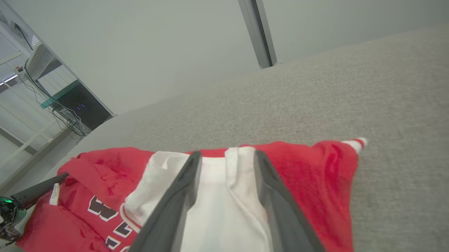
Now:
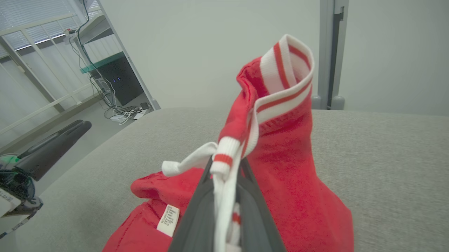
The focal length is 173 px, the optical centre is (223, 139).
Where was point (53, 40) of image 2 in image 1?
[7, 84]
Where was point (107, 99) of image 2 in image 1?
[76, 128]
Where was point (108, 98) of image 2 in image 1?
[77, 127]
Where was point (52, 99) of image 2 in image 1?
[21, 143]
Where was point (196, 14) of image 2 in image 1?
[126, 18]
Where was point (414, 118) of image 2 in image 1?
[318, 53]
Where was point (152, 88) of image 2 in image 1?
[111, 104]
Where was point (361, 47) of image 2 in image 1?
[279, 9]
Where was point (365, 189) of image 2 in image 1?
[256, 120]
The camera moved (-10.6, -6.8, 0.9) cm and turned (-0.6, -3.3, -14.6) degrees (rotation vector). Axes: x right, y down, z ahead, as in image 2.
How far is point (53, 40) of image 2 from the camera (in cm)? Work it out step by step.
In image 1: (7, 84)
Lens distortion: too large to triangulate
Depth ≈ 183.3 cm
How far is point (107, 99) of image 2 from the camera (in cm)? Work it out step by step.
In image 1: (76, 128)
Lens distortion: small
Without the rotation = (76, 128) rotated by (0.6, 3.3, 14.6) degrees = (99, 93)
Shift in x = 99 − 107 = -8 px, too small to triangulate
Depth ≈ 189.0 cm
